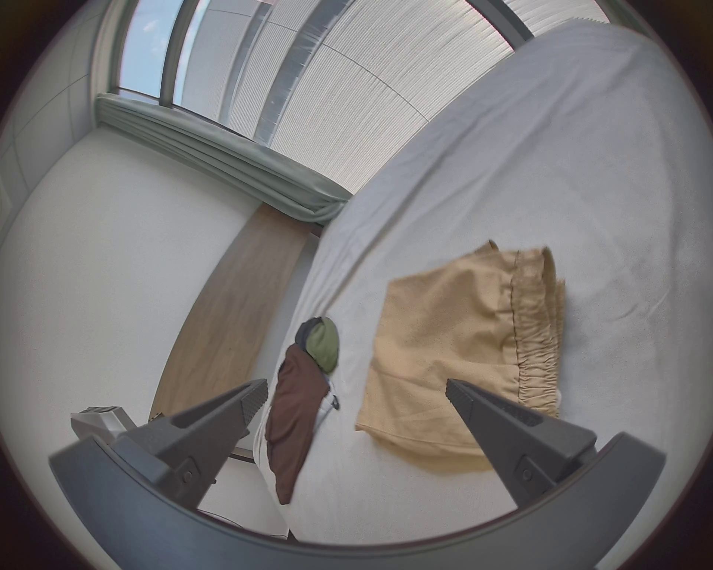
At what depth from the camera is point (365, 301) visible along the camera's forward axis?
443 mm

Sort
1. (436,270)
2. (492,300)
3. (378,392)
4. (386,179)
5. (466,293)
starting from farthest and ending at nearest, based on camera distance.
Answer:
1. (386,179)
2. (436,270)
3. (378,392)
4. (466,293)
5. (492,300)

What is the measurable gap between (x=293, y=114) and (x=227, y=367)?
1.33 metres

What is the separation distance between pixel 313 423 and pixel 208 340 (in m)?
0.70

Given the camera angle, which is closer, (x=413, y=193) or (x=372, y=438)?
(x=372, y=438)

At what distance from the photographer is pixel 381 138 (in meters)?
0.89

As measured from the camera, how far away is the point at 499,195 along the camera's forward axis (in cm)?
23.5

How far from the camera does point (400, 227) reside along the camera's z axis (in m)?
0.45

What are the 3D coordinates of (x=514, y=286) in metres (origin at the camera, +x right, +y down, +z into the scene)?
(0.136, 0.001, 0.137)

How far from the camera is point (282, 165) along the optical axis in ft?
3.24

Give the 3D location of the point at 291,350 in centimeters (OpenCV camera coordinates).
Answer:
(-20.2, 20.1, 56.6)

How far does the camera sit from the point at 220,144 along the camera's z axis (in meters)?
0.83

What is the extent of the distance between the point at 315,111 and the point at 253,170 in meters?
0.51

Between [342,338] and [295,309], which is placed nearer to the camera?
[342,338]

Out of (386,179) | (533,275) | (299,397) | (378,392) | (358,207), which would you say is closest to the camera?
(533,275)

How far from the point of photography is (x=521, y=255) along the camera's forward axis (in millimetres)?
153

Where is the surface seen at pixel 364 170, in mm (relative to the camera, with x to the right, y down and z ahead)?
(50, -703, 1069)

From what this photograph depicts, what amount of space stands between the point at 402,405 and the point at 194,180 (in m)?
1.66

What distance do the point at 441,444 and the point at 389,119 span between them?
1.21 meters

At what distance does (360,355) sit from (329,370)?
0.12 metres

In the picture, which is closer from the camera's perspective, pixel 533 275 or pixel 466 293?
pixel 533 275

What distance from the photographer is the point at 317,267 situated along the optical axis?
38.75 inches

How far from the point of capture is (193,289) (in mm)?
801
